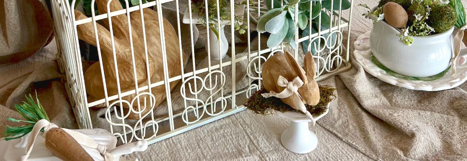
**Question:** How far apart, point to point, are the raffia ribbon bow @ x=290, y=92 and the white ceramic pedestal stand @ x=298, y=132?
**Answer:** 4.1 inches

**Question:** depth from camera for the green moss clump @ x=282, y=107
**Answer:** 45.3 inches

**Question:** How far is the white ceramic bowl from where the picture was taken?
**Answer:** 50.5 inches

**Question:** For this image, determine the depth of the white ceramic pedestal stand @ x=298, y=132.
**Answer:** 47.0 inches

**Question:** Tell me which of pixel x=45, y=44 and the small brown bunny figurine sits nearer to the lens.
**Answer:** the small brown bunny figurine

**Question:** If I'm looking through this camera, how far away is the raffia ribbon bow @ x=290, y=92?
**Answer:** 43.8 inches

